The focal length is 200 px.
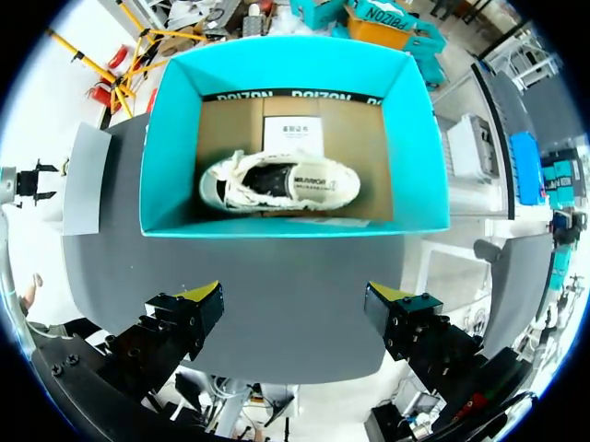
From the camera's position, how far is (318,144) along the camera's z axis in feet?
1.132

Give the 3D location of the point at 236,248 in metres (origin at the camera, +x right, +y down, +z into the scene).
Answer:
(-0.110, 0.055, 0.348)

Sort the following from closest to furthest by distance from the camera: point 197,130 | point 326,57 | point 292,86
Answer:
point 326,57 → point 292,86 → point 197,130

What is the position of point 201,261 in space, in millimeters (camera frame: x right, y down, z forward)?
(-186, 86, 348)

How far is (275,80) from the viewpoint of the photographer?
289 mm

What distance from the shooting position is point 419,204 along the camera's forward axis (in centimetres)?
26.0

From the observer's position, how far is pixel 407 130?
26.9 centimetres

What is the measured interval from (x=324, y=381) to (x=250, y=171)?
0.506 m

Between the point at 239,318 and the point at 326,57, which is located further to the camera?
the point at 239,318

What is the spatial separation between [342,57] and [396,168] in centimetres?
22.1

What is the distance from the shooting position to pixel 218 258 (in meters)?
0.348

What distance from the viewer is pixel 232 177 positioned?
261mm

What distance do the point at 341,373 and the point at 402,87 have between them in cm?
62.6

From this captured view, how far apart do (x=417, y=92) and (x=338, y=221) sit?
0.822 ft

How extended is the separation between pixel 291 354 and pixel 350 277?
0.217 meters

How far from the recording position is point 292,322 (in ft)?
1.155

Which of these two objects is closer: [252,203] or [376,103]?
[252,203]

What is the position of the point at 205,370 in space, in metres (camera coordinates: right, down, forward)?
(-0.236, 0.397, 0.350)

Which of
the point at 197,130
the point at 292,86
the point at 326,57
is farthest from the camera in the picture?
the point at 197,130

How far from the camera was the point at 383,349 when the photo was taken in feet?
1.176

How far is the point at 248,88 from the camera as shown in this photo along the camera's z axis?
0.307 metres

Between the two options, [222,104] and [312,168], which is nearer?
[312,168]

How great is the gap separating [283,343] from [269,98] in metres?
0.512
